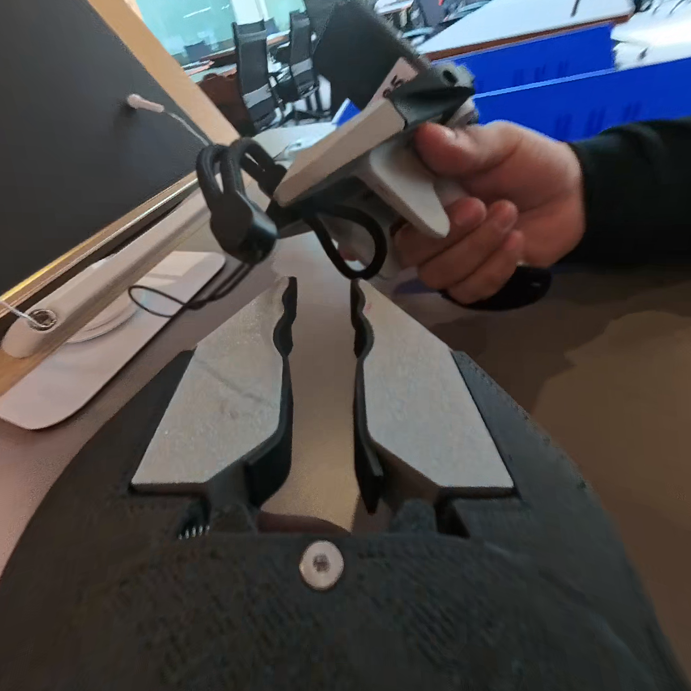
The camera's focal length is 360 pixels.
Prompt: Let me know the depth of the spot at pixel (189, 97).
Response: Somewhere near 30.6 cm.

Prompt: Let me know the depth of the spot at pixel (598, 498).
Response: Somewhere near 16.7 cm.

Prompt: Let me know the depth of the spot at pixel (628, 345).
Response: Somewhere near 21.8 cm.

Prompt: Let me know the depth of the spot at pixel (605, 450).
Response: Somewhere near 18.0 cm.

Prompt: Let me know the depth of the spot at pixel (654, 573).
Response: Somewhere near 14.8 cm.

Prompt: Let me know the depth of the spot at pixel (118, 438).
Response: Somewhere near 7.1 cm.

